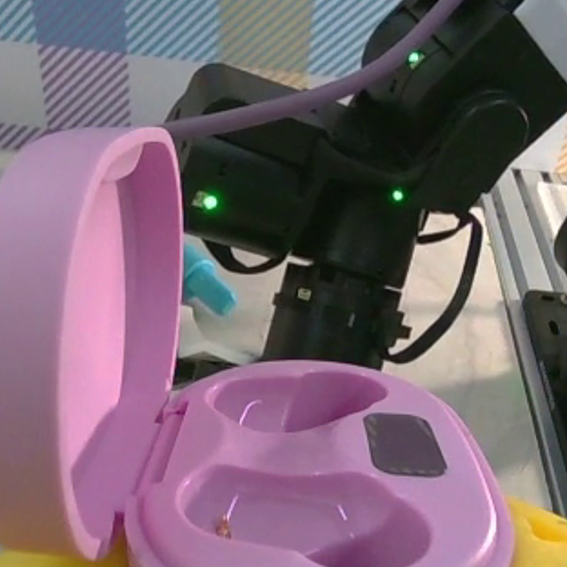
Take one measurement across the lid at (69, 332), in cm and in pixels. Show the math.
Physical span ≈ 4.0 cm
Opposite edges: (51, 551), (87, 130)
Span in the image = √((87 − 51)² + (551 − 130)²) = 423 px
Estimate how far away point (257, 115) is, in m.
0.27
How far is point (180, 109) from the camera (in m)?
0.29
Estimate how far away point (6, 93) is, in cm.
71.9
